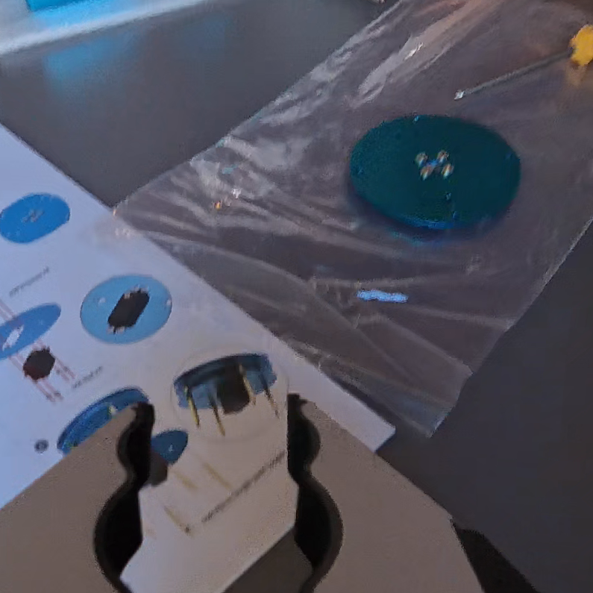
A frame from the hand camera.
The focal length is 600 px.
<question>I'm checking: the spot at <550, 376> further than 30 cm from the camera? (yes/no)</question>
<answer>No</answer>
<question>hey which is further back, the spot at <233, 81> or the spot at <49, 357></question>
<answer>The spot at <233, 81></answer>
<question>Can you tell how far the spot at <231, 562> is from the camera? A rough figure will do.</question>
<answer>Around 18 cm</answer>
